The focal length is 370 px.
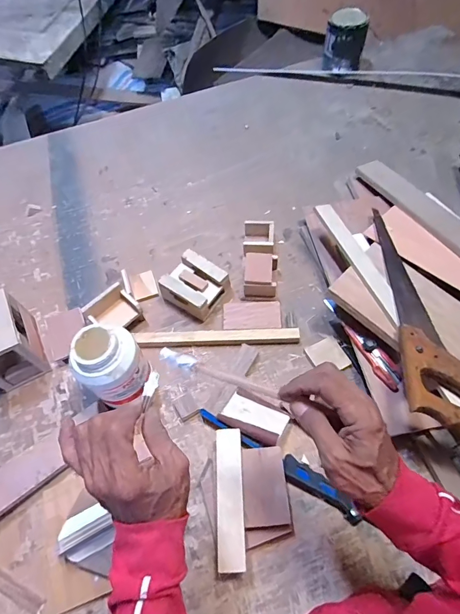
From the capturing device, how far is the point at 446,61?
1.021 metres

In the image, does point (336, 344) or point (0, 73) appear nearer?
point (336, 344)

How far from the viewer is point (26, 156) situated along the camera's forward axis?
0.964 metres

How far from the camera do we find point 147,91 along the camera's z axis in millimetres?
1721

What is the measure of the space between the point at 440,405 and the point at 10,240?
0.882m

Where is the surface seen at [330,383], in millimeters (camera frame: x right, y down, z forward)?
(90, 69, 333)

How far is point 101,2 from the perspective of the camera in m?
1.419

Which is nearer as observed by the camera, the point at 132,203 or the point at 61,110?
the point at 132,203

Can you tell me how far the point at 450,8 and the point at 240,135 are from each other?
45.18 inches

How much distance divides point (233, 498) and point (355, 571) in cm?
18.7

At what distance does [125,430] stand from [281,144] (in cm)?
84.5

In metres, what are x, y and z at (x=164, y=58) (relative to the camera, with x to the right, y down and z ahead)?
(-0.264, -0.996, 1.488)

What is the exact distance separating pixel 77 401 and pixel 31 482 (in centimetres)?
13.6

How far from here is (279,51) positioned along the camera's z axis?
1248 mm

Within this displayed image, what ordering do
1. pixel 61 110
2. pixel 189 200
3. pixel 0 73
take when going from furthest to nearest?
pixel 0 73 > pixel 61 110 > pixel 189 200

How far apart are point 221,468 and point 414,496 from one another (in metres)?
0.284

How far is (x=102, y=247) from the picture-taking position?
31.90 inches

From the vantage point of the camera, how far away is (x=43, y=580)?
19.95 inches

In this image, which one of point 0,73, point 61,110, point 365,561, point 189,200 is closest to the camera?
point 365,561

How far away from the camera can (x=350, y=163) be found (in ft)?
2.891

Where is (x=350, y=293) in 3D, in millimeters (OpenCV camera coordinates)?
(197, -23, 605)

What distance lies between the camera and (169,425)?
606 mm

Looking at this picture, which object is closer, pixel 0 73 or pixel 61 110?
pixel 61 110
